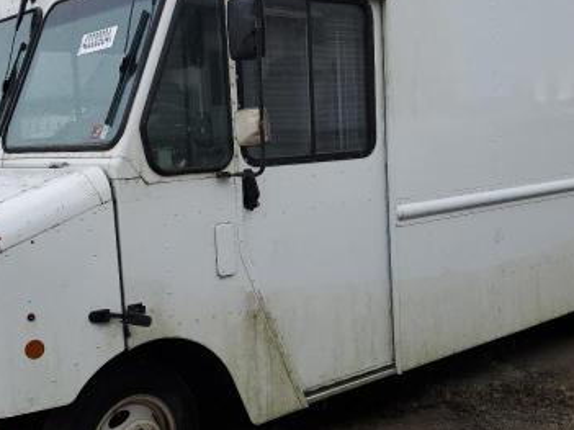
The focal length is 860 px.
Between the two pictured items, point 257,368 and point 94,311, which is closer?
point 94,311

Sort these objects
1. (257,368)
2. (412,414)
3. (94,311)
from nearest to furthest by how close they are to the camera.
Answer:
1. (94,311)
2. (257,368)
3. (412,414)

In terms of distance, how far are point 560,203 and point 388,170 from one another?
5.93 ft

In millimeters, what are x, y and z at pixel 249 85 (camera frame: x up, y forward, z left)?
(616, 4116, 180)

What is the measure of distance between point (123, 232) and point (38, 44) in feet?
4.45

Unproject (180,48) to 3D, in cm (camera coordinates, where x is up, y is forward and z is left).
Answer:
(75, 388, 48)

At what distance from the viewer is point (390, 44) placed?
4.79 metres

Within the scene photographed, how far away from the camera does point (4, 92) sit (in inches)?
178

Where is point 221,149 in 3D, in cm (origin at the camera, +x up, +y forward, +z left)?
(31, 402, 31)

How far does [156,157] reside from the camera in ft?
12.4

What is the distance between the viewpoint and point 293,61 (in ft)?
14.4

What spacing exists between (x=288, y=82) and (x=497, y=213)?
187cm

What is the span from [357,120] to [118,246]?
1629 mm

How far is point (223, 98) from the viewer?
4.02 metres

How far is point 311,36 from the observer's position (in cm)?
446

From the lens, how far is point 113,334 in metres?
3.66

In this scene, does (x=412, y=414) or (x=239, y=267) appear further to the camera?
(x=412, y=414)

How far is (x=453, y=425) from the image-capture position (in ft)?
16.9

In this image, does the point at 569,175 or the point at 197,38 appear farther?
the point at 569,175

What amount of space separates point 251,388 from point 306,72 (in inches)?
64.1

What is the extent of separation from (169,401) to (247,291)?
641mm

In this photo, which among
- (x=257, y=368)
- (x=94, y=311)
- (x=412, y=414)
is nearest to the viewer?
(x=94, y=311)

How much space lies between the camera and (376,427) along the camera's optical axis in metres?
5.16
